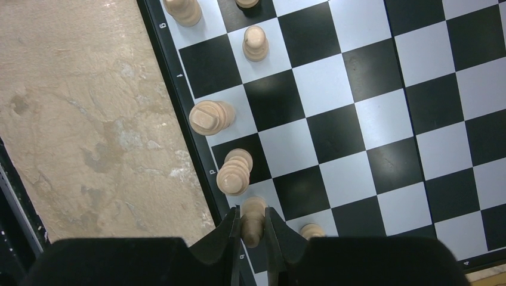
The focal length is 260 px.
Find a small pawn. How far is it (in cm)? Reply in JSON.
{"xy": [233, 177], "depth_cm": 12.1}
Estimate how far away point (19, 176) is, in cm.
18.9
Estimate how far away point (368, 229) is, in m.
0.18
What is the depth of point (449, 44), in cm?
15.7
